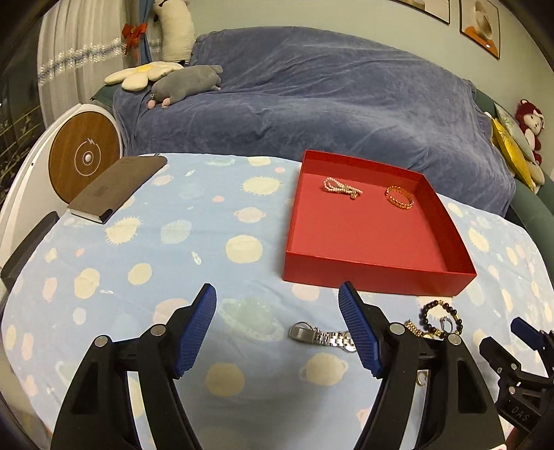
**Question:** Estimate how far from the lens the blue cover seen at (311, 103) is.
**Answer:** Its depth is about 83.4 centimetres.

**Question:** Which is further into the scene, the red tray seen at (374, 273) or the brown notebook seen at (117, 187)?
**Answer:** It would be the brown notebook.

**Question:** Give the depth of the silver watch seen at (321, 336) relative to the camera.
**Answer:** It's 17.6 centimetres away.

**Question:** Is the surface at (438, 181) more distant from the camera than 50 centimetres? Return a boolean.
**Answer:** True

